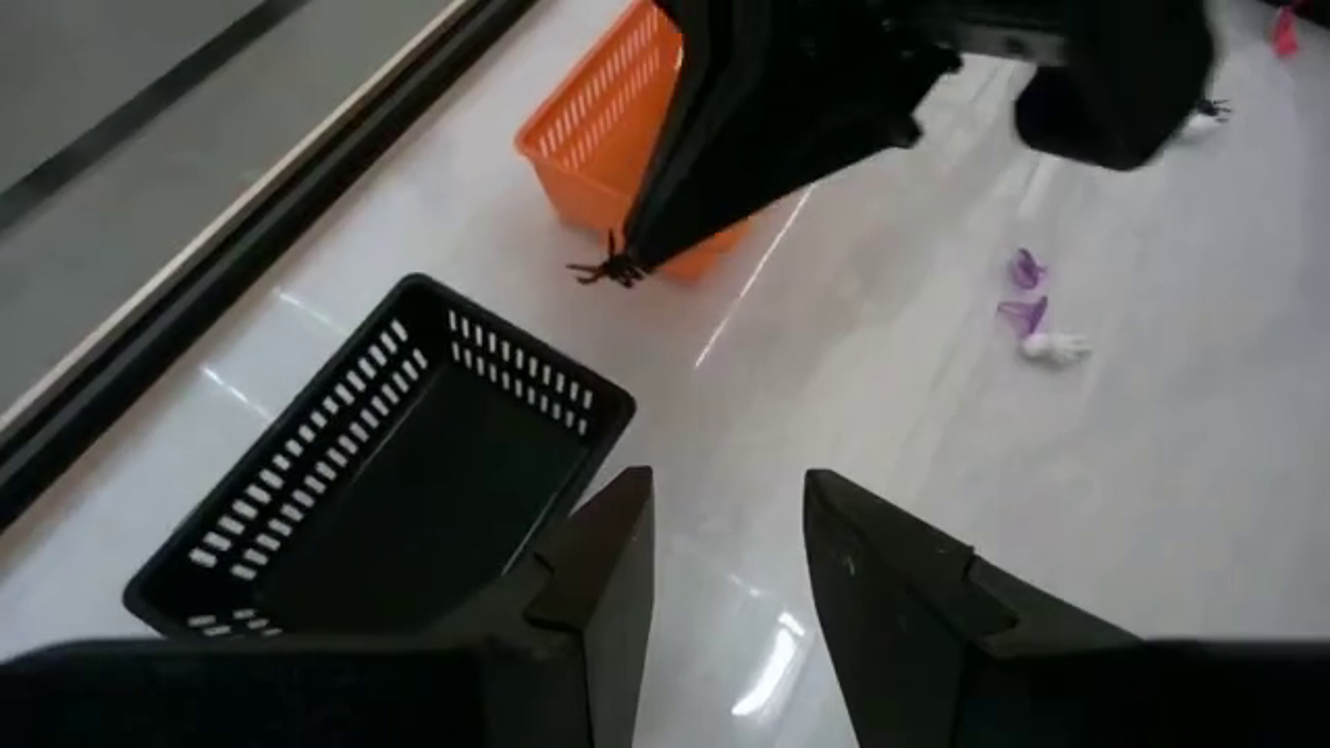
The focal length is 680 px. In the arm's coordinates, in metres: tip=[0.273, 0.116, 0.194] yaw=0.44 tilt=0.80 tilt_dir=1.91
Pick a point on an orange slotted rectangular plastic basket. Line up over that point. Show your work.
Orange slotted rectangular plastic basket: pixel (603, 127)
Where the gripper would land: (649, 626)
Offset right in the picture: about -0.031 m
Offset up in the picture: about 0.259 m
Picture right, in the arm's axes = (cos(yaw), sin(yaw)) = (cos(0.44), sin(0.44)) = (0.905, 0.426)
Picture up, in the arm's axes = (-sin(yaw), cos(yaw)) = (-0.426, 0.905)
Move = offset right * picture right + offset up * picture up = -0.031 * (0.905, 0.426) + 0.259 * (-0.426, 0.905) = (-0.138, 0.221) m
Target = tip + move = (0.273, 0.116) + (-0.138, 0.221) = (0.135, 0.337) m
Length of the move = sqrt((-0.138)^2 + 0.221^2) = 0.261 m
Lined up to begin with (within 0.02 m)? 0.261 >= 0.02, so no
